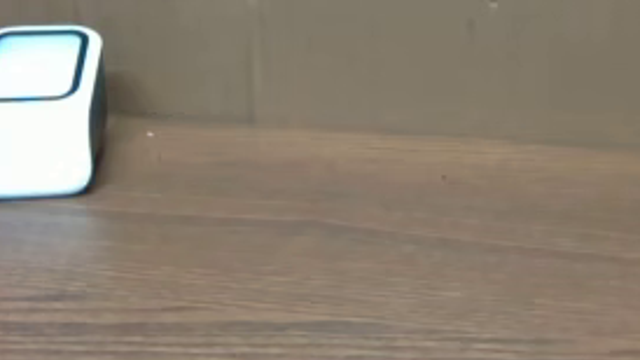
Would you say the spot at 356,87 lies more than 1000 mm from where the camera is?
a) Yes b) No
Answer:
b)
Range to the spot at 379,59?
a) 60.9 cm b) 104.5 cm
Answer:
a)
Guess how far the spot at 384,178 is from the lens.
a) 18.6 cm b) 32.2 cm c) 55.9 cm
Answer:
c)
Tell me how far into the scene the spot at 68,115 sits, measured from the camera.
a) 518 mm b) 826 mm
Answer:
a)
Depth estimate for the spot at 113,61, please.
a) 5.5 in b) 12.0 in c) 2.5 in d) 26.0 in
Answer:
d)
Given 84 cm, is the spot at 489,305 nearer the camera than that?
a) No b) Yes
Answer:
b)
